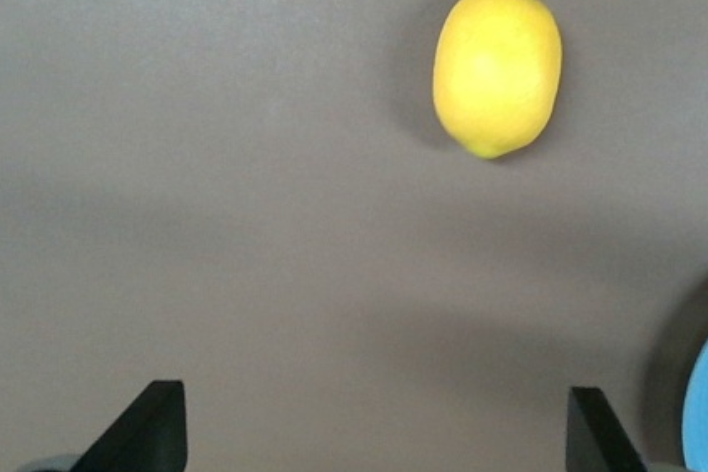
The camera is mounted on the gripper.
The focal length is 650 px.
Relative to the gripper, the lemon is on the right.
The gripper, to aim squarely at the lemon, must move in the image up.
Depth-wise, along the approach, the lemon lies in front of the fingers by 0.14 metres.
